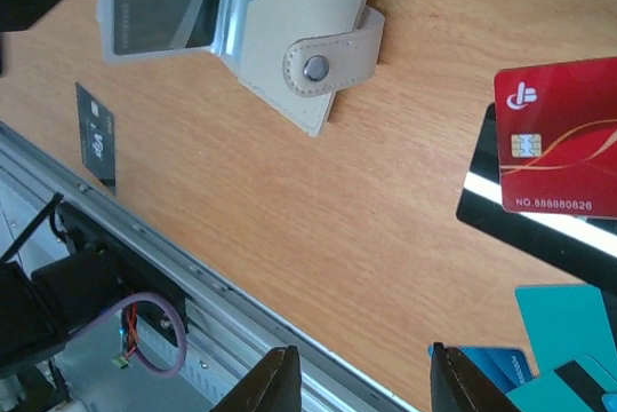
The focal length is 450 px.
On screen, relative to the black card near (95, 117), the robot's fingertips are lower.
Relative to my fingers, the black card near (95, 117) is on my left.
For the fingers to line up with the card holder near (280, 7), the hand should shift 1.5 inches left.
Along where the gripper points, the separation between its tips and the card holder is 5.6 inches.
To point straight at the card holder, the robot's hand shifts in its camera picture up.
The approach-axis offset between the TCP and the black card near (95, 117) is 11.2 inches.
